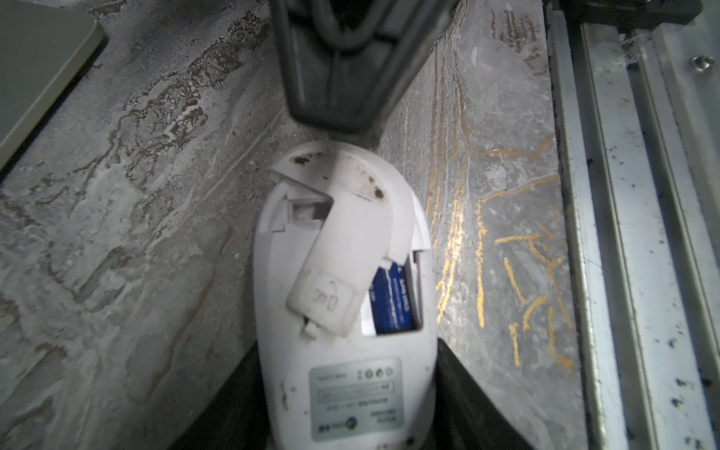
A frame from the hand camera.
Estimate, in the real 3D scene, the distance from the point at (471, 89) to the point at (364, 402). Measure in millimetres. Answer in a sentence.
The segment joining the point at (471, 89) and the point at (364, 402) has a length of 149 millimetres.
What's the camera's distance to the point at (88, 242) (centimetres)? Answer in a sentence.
The point at (88, 242) lies at roughly 11.6 centimetres from the camera.
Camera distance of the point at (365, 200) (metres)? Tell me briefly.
The depth of the point at (365, 200) is 0.079 metres.
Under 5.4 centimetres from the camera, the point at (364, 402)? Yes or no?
No.
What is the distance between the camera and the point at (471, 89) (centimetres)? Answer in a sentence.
Looking through the camera, the point at (471, 89) is about 14.1 centimetres away.
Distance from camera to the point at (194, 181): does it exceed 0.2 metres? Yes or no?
No.
